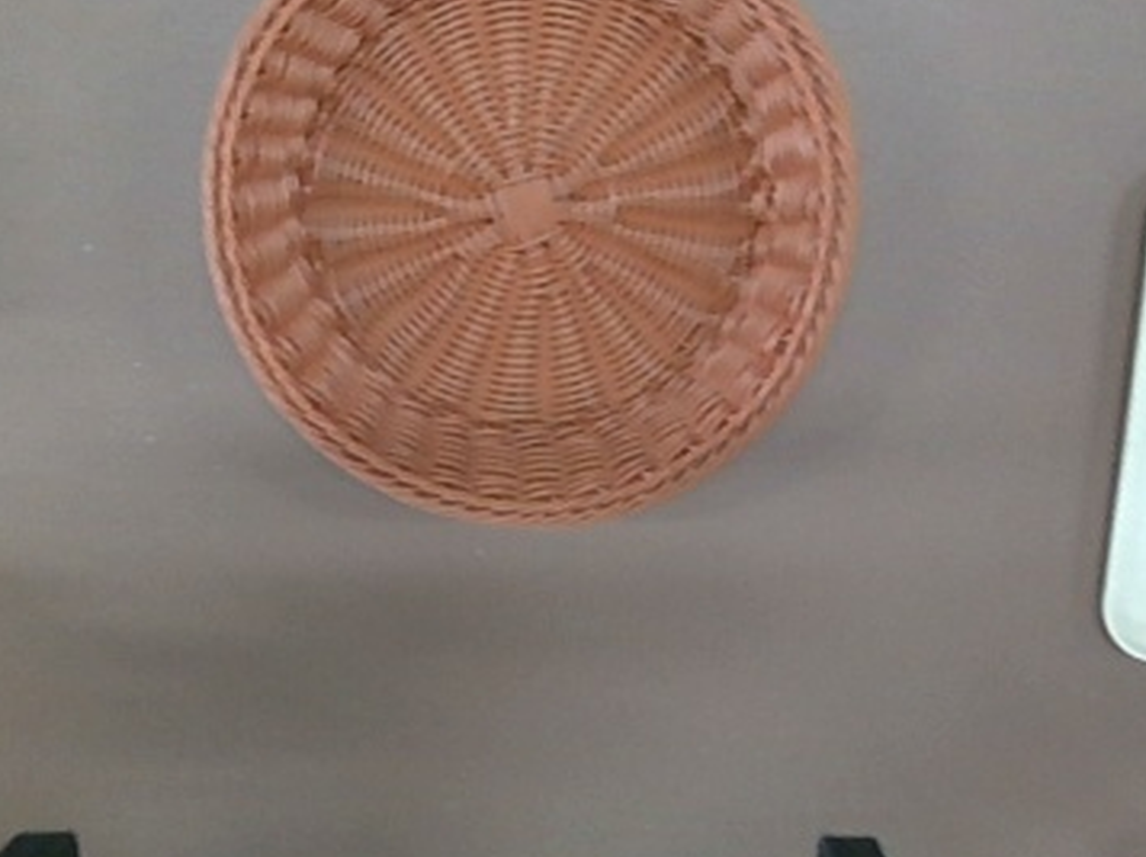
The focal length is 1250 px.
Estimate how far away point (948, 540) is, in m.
0.659
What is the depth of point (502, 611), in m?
0.665
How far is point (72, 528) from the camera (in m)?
0.651
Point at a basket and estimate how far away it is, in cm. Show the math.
Position in the image: (531, 158)
Opposite edges: (207, 192), (855, 192)
Apparent size = 855 - 207 = 648 px
Physical size ~ 29.1 cm
Distance = focal length * physical size / apparent size = 1250 * 29.1 / 648 = 56.1 cm
